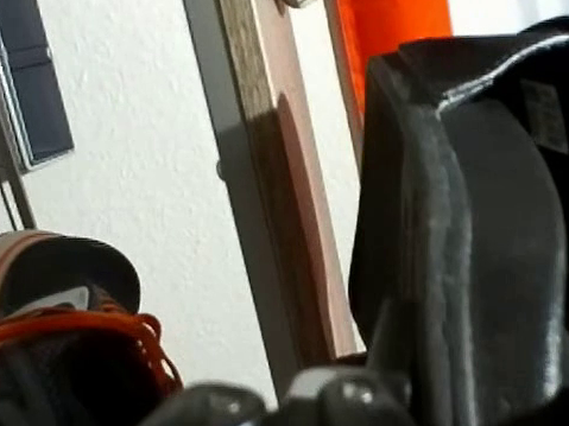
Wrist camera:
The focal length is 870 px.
Checking the spot at (x=145, y=160) against the spot at (x=437, y=207), the one with less depth is the spot at (x=437, y=207).
The distance between the camera and the spot at (x=425, y=271) comes out to 0.141 metres.
The range offset of the spot at (x=203, y=348) beyond the spot at (x=467, y=88) is 0.954 metres.
The distance from the spot at (x=425, y=271) to the spot at (x=145, y=160) is 0.921 metres.
The distance from the camera to the spot at (x=193, y=218) is 1.060 metres.
The camera depth at the spot at (x=62, y=182) is 1.045 metres.
